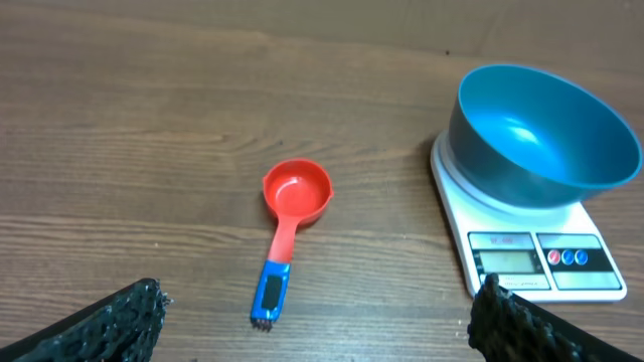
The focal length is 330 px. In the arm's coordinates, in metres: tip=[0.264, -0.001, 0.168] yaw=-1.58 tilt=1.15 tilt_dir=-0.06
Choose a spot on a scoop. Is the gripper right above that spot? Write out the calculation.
Scoop: at (292, 201)
Where the gripper would land: below the image
Error right in the image ~ -0.009 m
Error up in the image ~ 0.157 m
Image right, in the arm's axes = (cos(yaw), sin(yaw)) = (cos(-1.58), sin(-1.58)) = (-0.009, -1.000)
Image up, in the arm's axes = (-sin(yaw), cos(yaw)) = (1.000, -0.009)
Move = error right * image right + error up * image up = -0.009 * (-0.009, -1.000) + 0.157 * (1.000, -0.009) = (0.157, 0.008) m
Goal = tip + move = (0.264, -0.001) + (0.157, 0.008) = (0.421, 0.007) m
Distance to move = sqrt(0.157**2 + 0.008**2) = 0.157 m
Lined up (within 0.02 m)? 0.157 >= 0.02, so no
